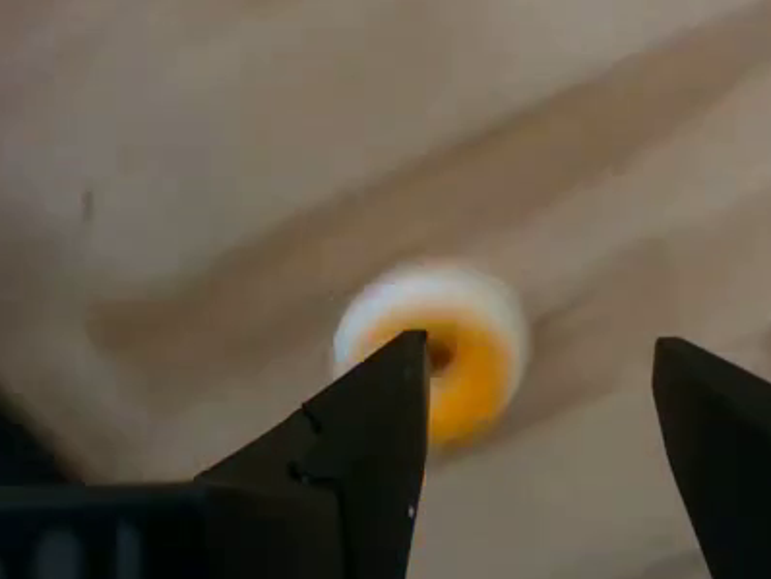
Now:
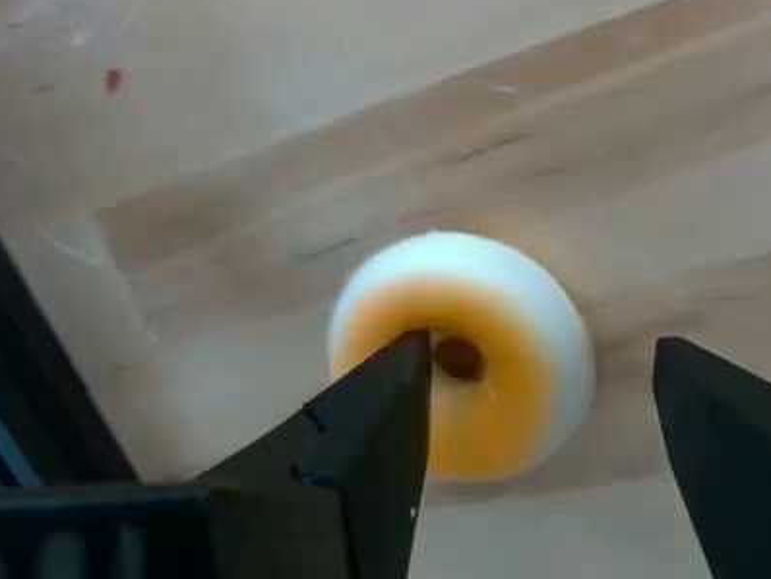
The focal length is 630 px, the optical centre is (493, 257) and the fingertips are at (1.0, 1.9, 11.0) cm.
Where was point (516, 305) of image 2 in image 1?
[484, 312]
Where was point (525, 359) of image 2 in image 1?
[486, 346]
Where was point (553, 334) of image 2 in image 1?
[505, 323]
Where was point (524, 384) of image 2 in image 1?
[485, 364]
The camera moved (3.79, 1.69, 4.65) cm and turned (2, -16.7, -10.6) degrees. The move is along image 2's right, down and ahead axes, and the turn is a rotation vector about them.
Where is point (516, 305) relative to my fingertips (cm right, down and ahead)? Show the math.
Same point in image 1: (484, 312)
Lens distortion: small
Corrected for the turn = (484, 312) rotated by (-2, 16.7, 10.6) degrees = (659, 352)
Disparity in x = 659 − 516 = 143 px
Pixels from centre = 659 − 493 = 166 px
Depth = (focal length × move right − pixels from centre × move ahead) ÷ disparity = (630 × 3.79 − 166 × 4.65) ÷ 143 = (2387.7 − 771.9) ÷ 143 = 1615.8 ÷ 143 = 11.3 cm
Right of the camera = (x − centre x) × depth ÷ focal length = (516 − 493) × 11.3 ÷ 630 = 0.4 cm
Down from the camera = (y − centre y) × depth ÷ focal length = (305 − 257) × 11.3 ÷ 630 = 0.9 cm
Offset = (right, down, depth) − fingertips = (0.4, 0.9, 11.3) − (1.0, 1.9, 11.0) = (-0.6, -1.0, 0.3) cm
Would closing now pinch that exact spot? maybe
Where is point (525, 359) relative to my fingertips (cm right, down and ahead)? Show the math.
Same point in image 1: (486, 346)
Lens distortion: small
Corrected for the turn = (486, 346) rotated by (-2, 16.7, 10.6) degrees = (654, 387)
Disparity in x = 654 − 525 = 129 px
Pixels from centre = 654 − 493 = 161 px
Depth = (focal length × move right − pixels from centre × move ahead) ÷ disparity = (630 × 3.79 − 161 × 4.65) ÷ 129 = (2387.7 − 748.65) ÷ 129 = 1639.05 ÷ 129 = 12.7 cm
Right of the camera = (x − centre x) × depth ÷ focal length = (525 − 493) × 12.7 ÷ 630 = 0.6 cm
Down from the camera = (y − centre y) × depth ÷ focal length = (359 − 257) × 12.7 ÷ 630 = 2.1 cm
Offset = (right, down, depth) − fingertips = (0.6, 2.1, 12.7) − (1.0, 1.9, 11.0) = (-0.4, 0.2, 1.7) cm
Would closing now pinch that exact spot? no
